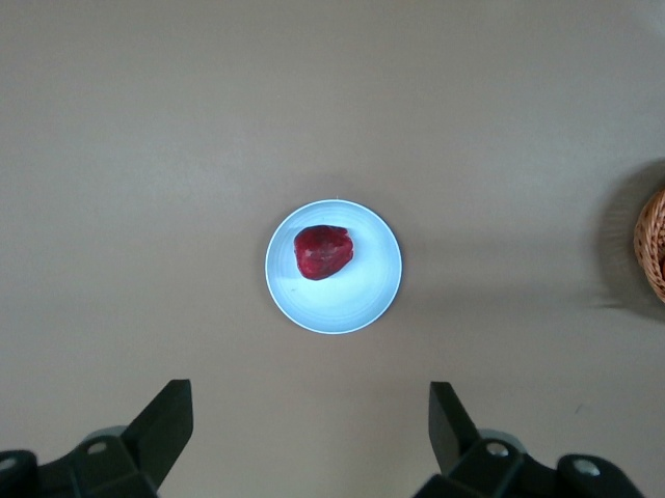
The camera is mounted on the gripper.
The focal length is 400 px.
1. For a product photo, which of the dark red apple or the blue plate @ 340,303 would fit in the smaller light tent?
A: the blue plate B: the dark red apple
B
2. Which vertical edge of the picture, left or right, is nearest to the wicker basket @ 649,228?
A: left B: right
B
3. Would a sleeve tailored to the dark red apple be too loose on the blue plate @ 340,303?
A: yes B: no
B
